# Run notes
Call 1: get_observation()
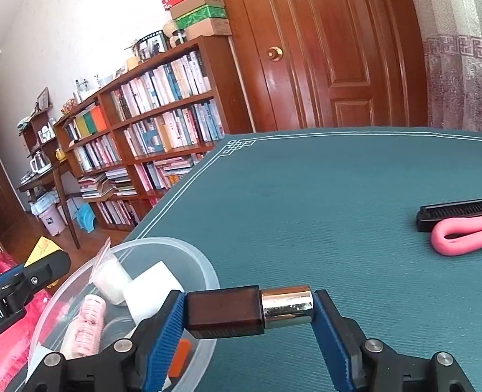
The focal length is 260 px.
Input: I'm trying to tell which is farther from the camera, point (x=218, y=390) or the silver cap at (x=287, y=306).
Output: point (x=218, y=390)
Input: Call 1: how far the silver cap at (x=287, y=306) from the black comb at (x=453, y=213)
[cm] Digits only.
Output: 22.2
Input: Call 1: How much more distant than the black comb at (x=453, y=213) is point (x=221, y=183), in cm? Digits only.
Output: 22.3
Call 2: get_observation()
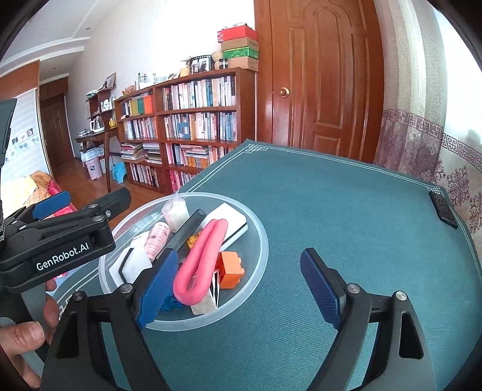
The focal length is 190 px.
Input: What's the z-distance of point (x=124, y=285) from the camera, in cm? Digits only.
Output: 6.9
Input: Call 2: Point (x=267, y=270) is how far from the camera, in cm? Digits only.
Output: 21.4
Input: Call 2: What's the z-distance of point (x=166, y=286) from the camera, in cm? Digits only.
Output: 8.8
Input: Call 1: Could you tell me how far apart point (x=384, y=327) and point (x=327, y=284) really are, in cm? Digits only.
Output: 6.4
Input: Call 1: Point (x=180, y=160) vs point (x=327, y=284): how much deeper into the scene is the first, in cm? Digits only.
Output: 120.6
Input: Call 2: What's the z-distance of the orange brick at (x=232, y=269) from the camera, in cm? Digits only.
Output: 18.1
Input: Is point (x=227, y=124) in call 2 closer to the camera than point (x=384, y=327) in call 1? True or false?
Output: False.
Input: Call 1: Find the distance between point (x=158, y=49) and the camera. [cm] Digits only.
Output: 116.0
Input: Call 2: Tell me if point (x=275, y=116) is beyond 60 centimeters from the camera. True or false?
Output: True.
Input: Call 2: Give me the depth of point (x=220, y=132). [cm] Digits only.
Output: 124.7
